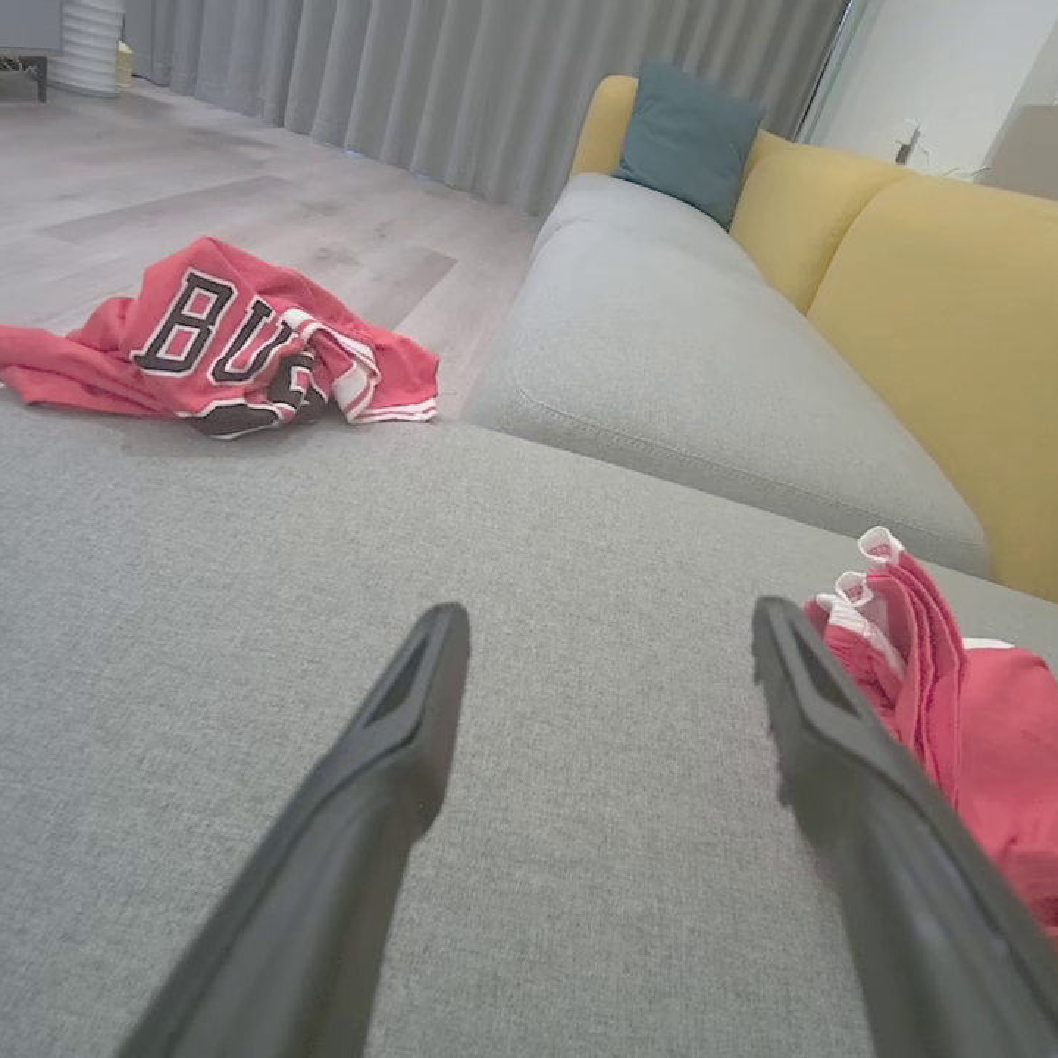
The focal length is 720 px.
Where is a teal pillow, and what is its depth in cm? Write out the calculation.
Pixel: (689, 127)
Opposite edges: (632, 117), (742, 167)
Span in the image = sqrt((742 - 632)^2 + (167 - 117)^2) = 121 px
Real span ≈ 42.3 cm
Depth = focal length * real span / span in the image = 720 * 42.3 / 121 = 251.7 cm
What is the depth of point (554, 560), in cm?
35.1
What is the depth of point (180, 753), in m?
0.214
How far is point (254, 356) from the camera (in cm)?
36.0
